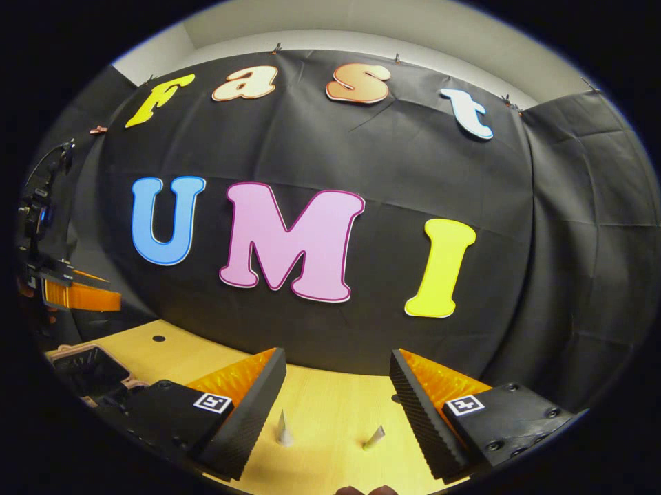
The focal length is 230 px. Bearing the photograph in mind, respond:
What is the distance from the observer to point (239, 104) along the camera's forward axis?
51.6cm

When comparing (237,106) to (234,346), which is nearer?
(237,106)

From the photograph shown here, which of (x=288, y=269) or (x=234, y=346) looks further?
(x=234, y=346)

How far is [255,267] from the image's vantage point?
1.790 ft

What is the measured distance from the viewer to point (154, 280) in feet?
1.839

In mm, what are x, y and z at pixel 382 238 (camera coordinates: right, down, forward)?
(128, -26, 531)

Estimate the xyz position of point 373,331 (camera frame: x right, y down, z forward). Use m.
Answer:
(0.118, 0.265, 0.560)

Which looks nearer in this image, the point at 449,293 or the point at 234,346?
the point at 449,293

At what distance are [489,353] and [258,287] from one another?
2.741 ft

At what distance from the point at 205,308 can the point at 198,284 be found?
0.093m

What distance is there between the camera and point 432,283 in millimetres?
538

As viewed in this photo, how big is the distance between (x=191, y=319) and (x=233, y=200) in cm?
48.2

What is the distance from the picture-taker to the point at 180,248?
21.17 inches

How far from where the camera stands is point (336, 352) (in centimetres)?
58.3

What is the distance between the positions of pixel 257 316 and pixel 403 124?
75.7 cm

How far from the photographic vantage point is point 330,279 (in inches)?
21.25

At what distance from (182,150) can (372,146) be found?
579mm

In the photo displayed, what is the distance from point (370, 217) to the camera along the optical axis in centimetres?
52.9

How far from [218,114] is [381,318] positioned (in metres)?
0.863

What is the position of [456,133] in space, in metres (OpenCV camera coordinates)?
(0.387, -0.411, 0.515)

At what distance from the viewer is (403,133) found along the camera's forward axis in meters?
0.522
